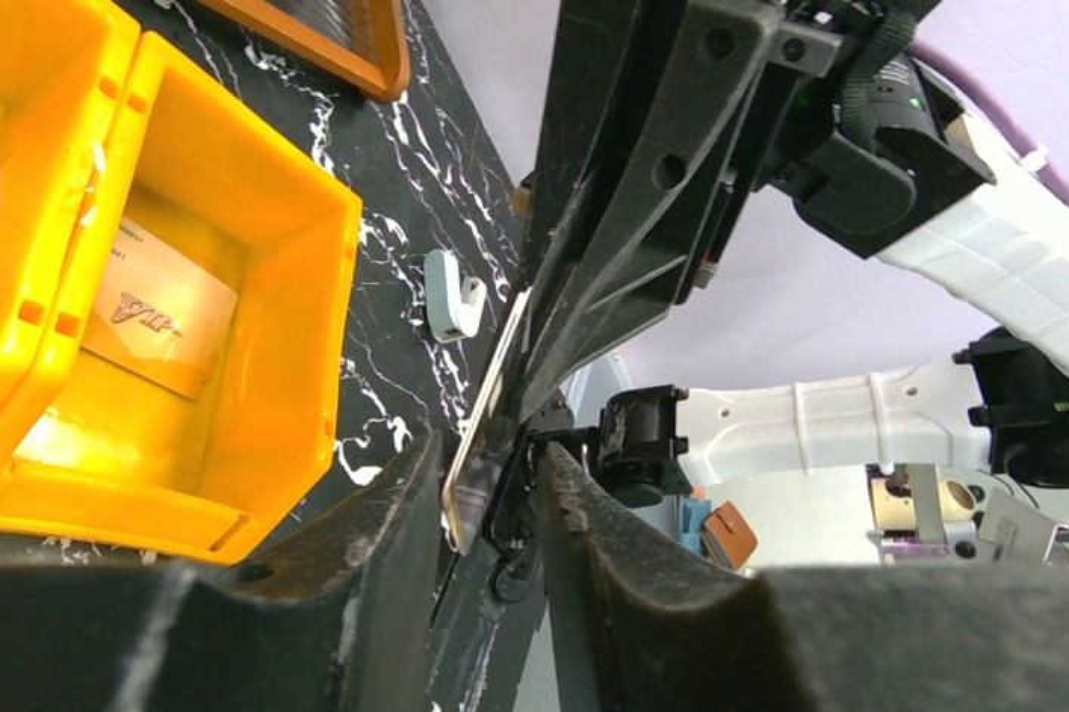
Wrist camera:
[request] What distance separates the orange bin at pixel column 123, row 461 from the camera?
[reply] 0.280 m.
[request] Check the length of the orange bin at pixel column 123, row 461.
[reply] 0.181 m.
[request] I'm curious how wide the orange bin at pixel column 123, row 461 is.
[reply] 0.117 m.
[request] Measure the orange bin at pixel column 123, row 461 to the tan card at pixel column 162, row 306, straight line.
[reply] 0.075 m.
